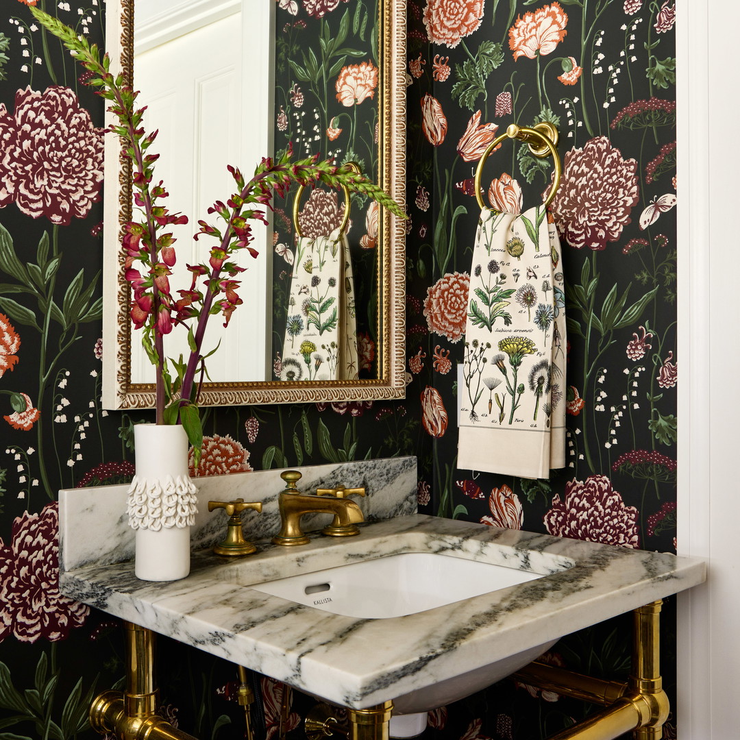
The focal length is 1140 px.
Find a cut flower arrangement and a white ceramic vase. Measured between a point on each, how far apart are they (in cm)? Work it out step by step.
Cut flower arrangement: pixel (159, 240), depth ≈ 174.8 cm
White ceramic vase: pixel (161, 502), depth ≈ 172.7 cm
Offset in the image plane ≈ 40.1 cm
Depth offset = 174.8 − 172.7 = 2.1 cm
Total distance = √(offset in the image plane² + depth offset²) = √(40.1² + 2.1²) = 40.2 cm
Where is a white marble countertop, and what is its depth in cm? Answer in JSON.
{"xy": [403, 638], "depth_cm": 151.4}
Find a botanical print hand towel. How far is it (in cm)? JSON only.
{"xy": [515, 350], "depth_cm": 208.6}
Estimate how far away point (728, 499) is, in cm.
189.9
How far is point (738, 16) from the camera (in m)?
1.90
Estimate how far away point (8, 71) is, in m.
1.75
